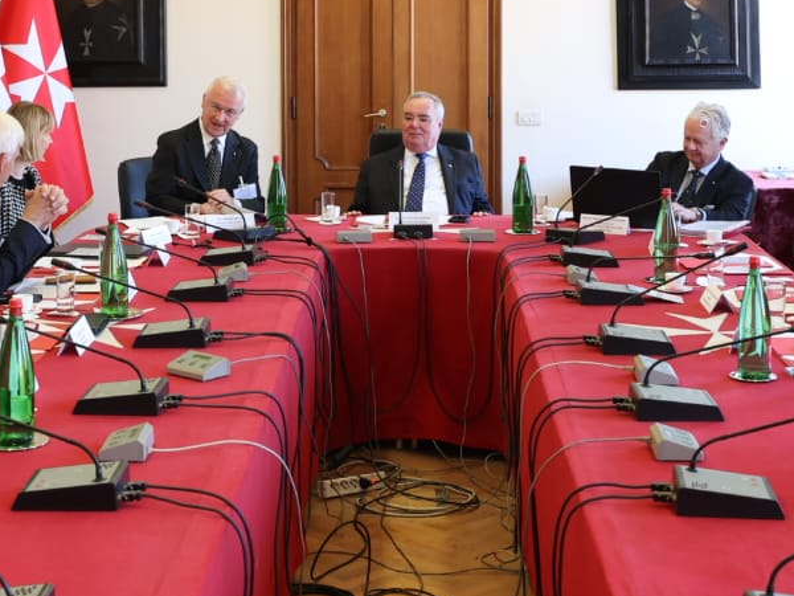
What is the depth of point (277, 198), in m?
5.80
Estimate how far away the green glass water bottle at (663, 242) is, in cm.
503.9
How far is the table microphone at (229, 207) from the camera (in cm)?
550.0
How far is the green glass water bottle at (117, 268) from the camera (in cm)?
429.7
